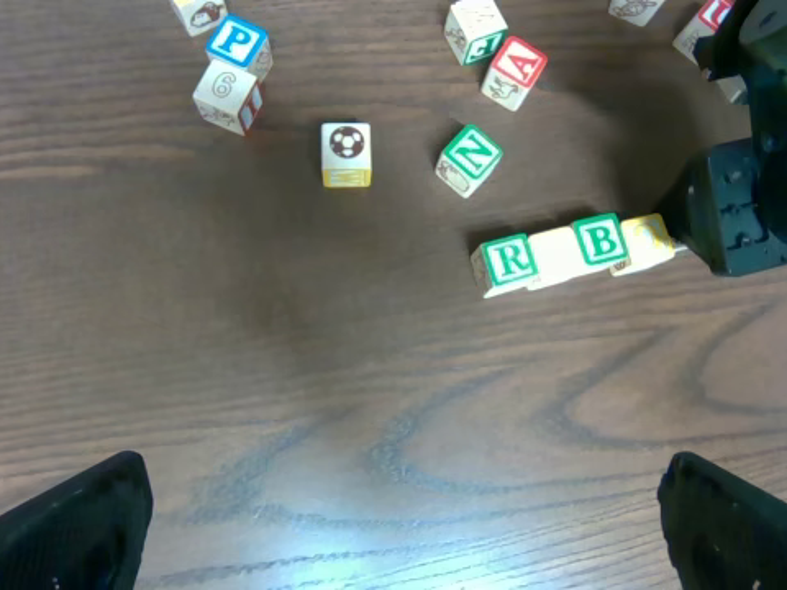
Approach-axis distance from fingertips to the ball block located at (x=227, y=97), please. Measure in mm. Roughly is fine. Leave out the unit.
272
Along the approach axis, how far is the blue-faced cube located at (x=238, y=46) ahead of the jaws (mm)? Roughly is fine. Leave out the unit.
293
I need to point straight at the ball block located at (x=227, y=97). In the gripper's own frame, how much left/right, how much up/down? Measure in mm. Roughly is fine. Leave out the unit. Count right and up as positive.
-106, 38
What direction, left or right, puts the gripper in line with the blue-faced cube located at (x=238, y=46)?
left
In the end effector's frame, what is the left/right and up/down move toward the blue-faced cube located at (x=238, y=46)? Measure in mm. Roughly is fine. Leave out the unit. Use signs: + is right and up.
-101, 66
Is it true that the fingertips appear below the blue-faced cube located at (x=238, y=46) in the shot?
yes
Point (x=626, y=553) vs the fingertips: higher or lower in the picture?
lower
